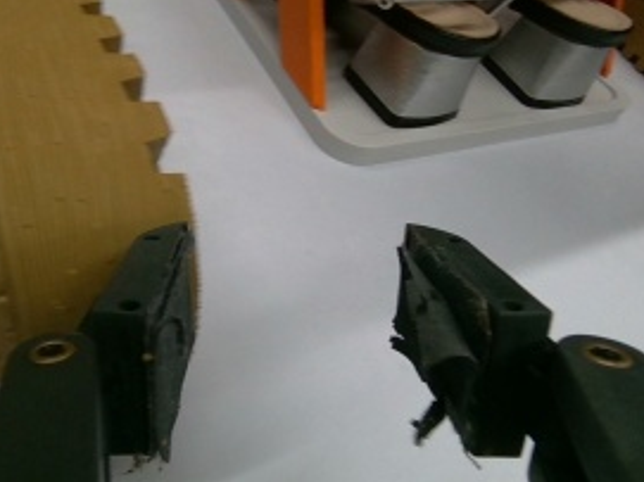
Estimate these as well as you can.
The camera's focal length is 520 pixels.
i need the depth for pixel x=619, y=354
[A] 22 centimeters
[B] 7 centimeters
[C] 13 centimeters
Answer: B
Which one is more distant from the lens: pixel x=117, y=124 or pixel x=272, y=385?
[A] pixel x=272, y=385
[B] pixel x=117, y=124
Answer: A
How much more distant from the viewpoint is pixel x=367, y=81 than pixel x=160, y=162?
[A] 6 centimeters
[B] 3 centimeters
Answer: A
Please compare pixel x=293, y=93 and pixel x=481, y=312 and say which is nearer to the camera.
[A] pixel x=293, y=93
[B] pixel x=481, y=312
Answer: B
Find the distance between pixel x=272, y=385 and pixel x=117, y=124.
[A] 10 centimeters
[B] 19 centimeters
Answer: A
